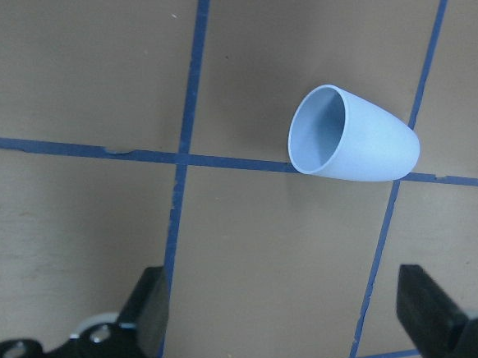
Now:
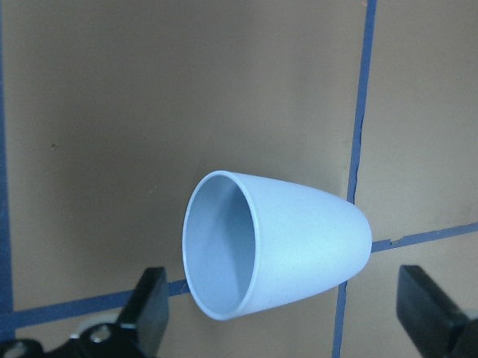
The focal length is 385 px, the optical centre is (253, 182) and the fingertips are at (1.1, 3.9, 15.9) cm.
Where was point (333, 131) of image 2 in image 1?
[403, 81]
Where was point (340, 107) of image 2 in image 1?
[411, 63]
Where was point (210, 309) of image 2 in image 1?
[300, 167]
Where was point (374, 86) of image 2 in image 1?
[439, 52]
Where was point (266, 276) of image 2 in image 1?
[345, 151]
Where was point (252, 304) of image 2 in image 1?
[332, 169]
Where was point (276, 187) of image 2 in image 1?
[363, 103]
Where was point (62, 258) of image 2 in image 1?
[219, 128]
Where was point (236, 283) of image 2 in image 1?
[320, 160]
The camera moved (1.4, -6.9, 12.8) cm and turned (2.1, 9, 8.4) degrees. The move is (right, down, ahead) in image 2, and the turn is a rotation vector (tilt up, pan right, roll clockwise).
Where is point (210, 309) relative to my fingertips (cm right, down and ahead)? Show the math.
Same point in image 1: (300, 167)
Lens distortion: small
Without the rotation = (300, 167) rotated by (-2.1, -9, -8.4) degrees = (238, 179)
Parallax in y = 179 - 309 = -130 px
Pixels from centre = 179 - 182 = -3 px
Depth = (focal length * move down - pixels from centre * move ahead) / parallax = (385 * (-6.9) - (-3) * 12.8) / (-130) = (-2656.5 - (-38.4)) / (-130) = -2618.1 / (-130) = 20.1 cm
Right of the camera = (x - centre x) * depth / focal length = (210 - 253) * 20.1 / 385 = -2.2 cm
Down from the camera = (y - centre y) * depth / focal length = (309 - 182) * 20.1 / 385 = 6.6 cm
Offset = (right, down, depth) - fingertips = (-2.2, 6.6, 20.1) - (1.1, 3.9, 15.9) = (-3.3, 2.7, 4.2) cm
Between the fingers? no
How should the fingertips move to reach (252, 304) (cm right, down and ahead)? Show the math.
Same point in image 1: (332, 169)
Lens distortion: small
Without the rotation = (332, 169) rotated by (-2.1, -9, -8.4) degrees = (269, 176)
Parallax in y = 176 - 304 = -128 px
Pixels from centre = 176 - 182 = -6 px
Depth = (focal length * move down - pixels from centre * move ahead) / parallax = (385 * (-6.9) - (-6) * 12.8) / (-128) = (-2656.5 - (-76.8)) / (-128) = -2579.7 / (-128) = 20.2 cm
Right of the camera = (x - centre x) * depth / focal length = (252 - 253) * 20.2 / 385 = -0.1 cm
Down from the camera = (y - centre y) * depth / focal length = (304 - 182) * 20.2 / 385 = 6.4 cm
Offset = (right, down, depth) - fingertips = (-0.1, 6.4, 20.2) - (1.1, 3.9, 15.9) = (-1.2, 2.5, 4.3) cm
Between the fingers? no
